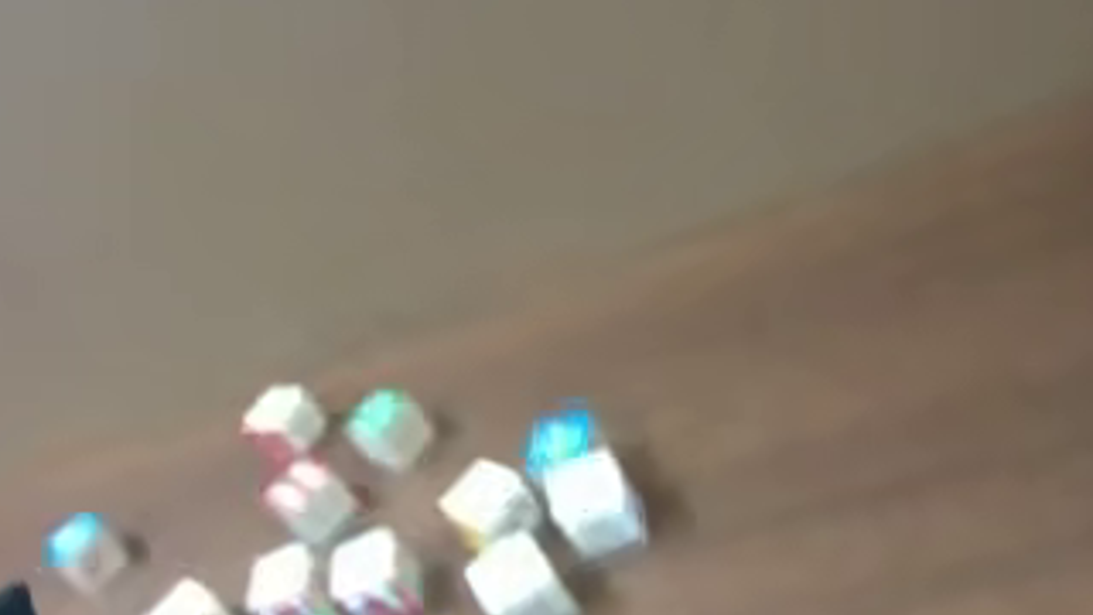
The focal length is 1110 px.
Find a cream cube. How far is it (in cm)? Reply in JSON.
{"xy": [370, 562], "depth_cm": 50.7}
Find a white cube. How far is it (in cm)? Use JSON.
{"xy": [524, 596], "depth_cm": 45.3}
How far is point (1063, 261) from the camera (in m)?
0.499
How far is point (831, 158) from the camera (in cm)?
62.8
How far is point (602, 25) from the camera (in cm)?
59.1
